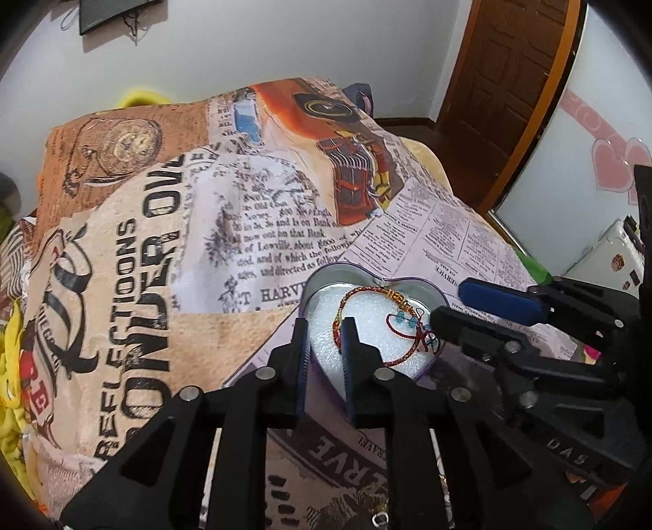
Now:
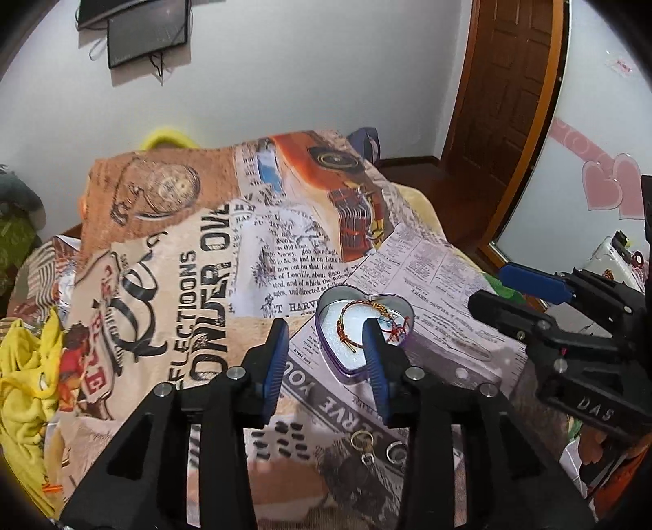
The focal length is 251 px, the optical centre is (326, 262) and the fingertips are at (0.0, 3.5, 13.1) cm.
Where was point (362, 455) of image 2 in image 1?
[372, 515]
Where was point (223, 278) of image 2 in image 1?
[168, 255]
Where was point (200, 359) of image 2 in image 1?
[133, 385]
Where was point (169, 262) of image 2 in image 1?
[105, 237]
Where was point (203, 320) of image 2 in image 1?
[137, 322]
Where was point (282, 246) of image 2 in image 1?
[252, 204]
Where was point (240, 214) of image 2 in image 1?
[196, 164]
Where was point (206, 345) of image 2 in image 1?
[140, 363]
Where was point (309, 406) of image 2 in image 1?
[294, 452]
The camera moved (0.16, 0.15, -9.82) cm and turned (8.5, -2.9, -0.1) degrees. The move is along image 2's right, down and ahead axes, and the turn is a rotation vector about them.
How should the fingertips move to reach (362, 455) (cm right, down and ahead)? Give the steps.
Same point in image 1: (372, 515)
Lens distortion: too large to triangulate
Depth by eye ~ 16.5 cm
Right of the camera ~ 3.0 cm
Down from the camera ~ 16.3 cm
From the fingertips = (right, down, depth) - fingertips = (3.0, 16.3, 16.5) - (0.0, 3.5, 13.1) = (3.0, 12.8, 3.4) cm
Is that point where the fingertips would close? no
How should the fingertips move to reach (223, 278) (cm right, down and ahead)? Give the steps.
Same point in image 1: (168, 255)
Lens distortion: too large to triangulate
Depth by eye ~ 27.8 cm
Right of the camera ~ -12.1 cm
Down from the camera ~ 1.8 cm
From the fingertips = (right, down, depth) - fingertips = (-12.1, 1.8, 27.8) - (0.0, 3.5, 13.1) = (-12.1, -1.7, 14.7) cm
Is that point where the fingertips would close? no
